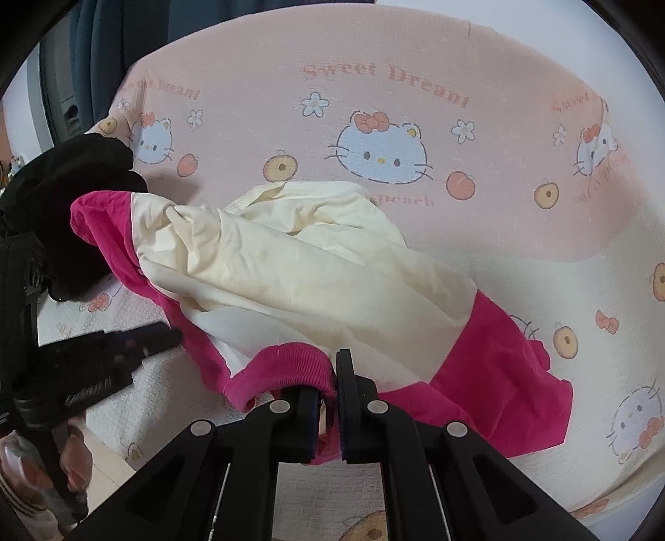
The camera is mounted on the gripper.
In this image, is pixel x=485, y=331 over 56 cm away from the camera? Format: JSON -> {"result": false}
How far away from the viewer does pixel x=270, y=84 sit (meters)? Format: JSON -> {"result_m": 0.373}
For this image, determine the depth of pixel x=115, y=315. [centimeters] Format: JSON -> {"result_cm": 27.4}
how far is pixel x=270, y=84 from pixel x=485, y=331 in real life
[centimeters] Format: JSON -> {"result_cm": 53.8}
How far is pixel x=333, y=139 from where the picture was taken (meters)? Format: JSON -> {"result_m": 0.408}
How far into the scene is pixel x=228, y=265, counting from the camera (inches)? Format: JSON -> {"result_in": 9.8}
